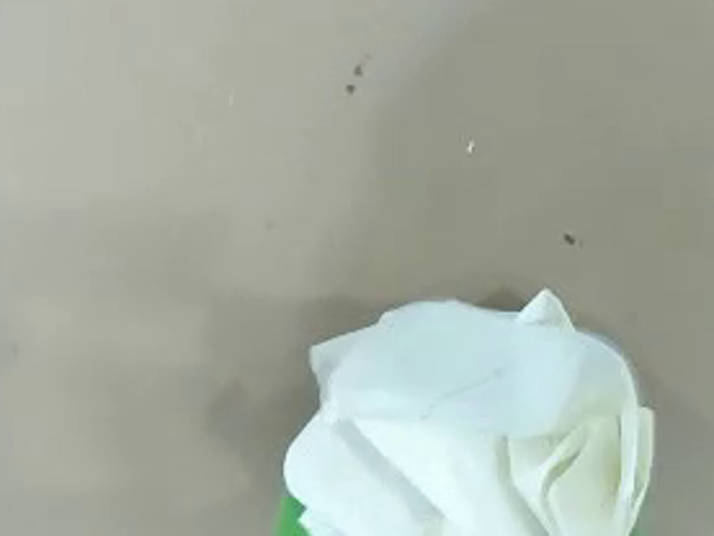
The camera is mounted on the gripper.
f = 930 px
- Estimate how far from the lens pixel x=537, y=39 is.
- 117 mm
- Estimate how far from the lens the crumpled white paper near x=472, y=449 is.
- 119 mm
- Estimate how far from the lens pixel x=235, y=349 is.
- 147 mm
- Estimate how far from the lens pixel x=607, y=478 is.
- 115 mm
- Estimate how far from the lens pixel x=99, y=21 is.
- 129 mm
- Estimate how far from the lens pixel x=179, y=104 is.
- 132 mm
